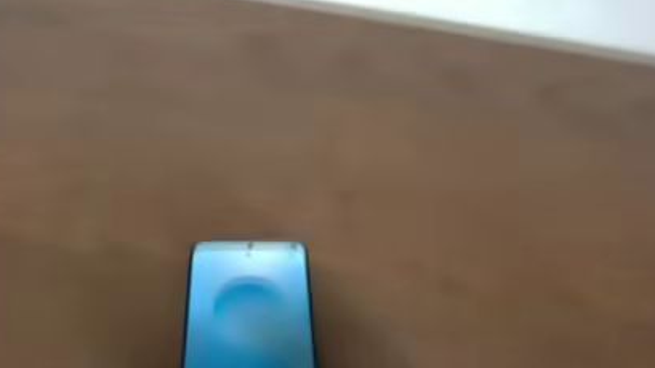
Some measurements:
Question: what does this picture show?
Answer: A phone with a glowing blue screen on a brown, wood-like surface.

Question: Is it point (x=29, y=76) or the phone located at (x=250, y=367) that's farther from the camera?
Answer: Point (x=29, y=76).

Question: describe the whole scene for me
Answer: A blurry view of a brown, wood-like surface with a phone lying on it, its screen lit up in light blue. The phone is cut off by the bottom of the frame. A bright white area shows past the surface's edge at the top right.

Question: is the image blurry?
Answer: Yes, quite blurry.

